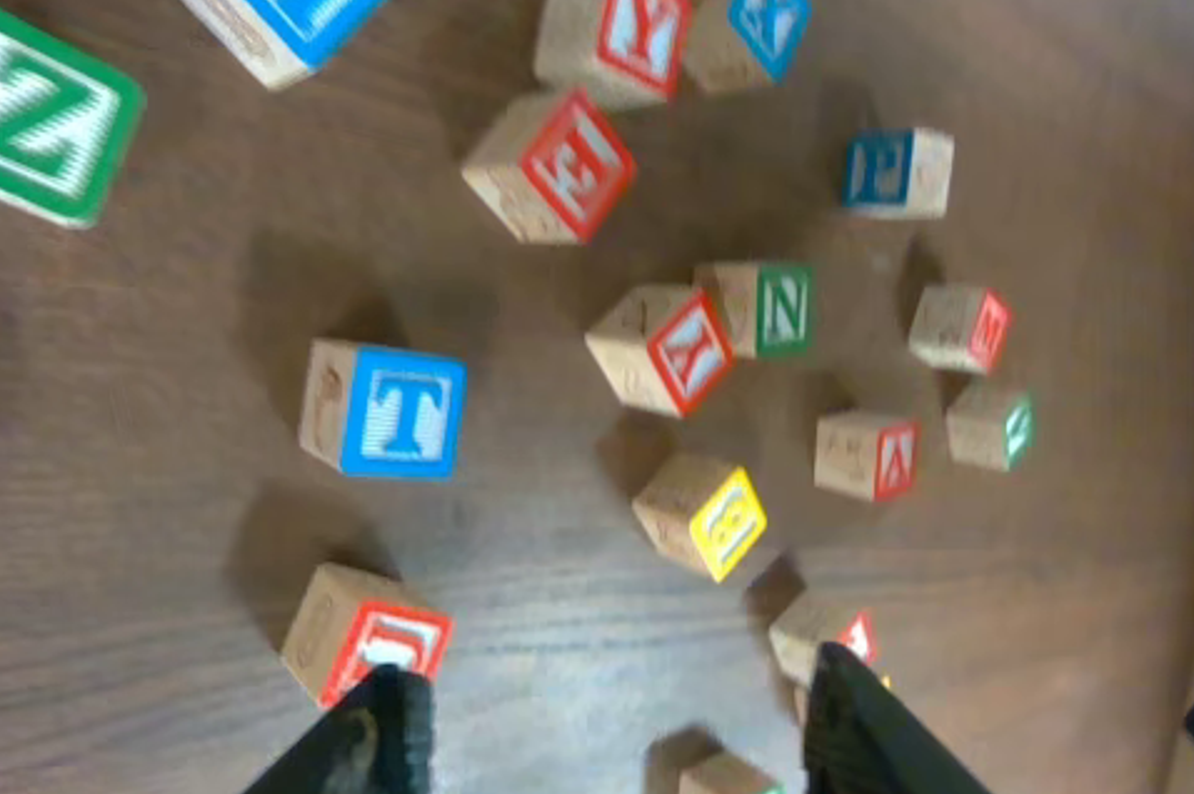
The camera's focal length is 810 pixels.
<question>What width must the gripper clear to close on the cube at (x=383, y=393), in meters? Just the number.</question>
<answer>0.041</answer>
